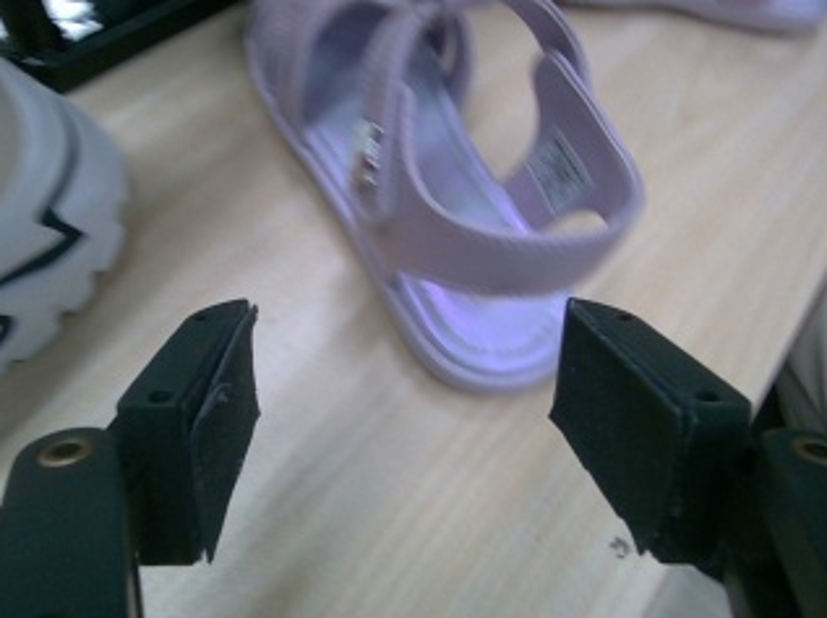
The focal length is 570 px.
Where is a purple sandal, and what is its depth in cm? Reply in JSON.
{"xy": [478, 189], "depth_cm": 19.3}
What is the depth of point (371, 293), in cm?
17.6
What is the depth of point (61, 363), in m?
0.156
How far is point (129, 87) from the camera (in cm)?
20.4
